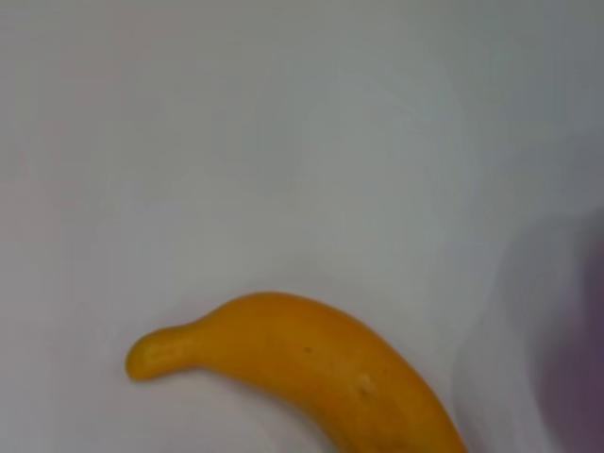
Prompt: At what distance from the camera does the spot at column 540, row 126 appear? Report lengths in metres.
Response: 0.293 metres.

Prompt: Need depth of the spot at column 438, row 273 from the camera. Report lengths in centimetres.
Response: 25.5 centimetres.

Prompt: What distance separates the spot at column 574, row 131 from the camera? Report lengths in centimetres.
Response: 29.5 centimetres.

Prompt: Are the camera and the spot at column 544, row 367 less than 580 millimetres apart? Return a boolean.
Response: True

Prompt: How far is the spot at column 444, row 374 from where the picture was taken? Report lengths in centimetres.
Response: 23.7 centimetres.

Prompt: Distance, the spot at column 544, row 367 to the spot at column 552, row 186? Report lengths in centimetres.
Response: 8.9 centimetres.

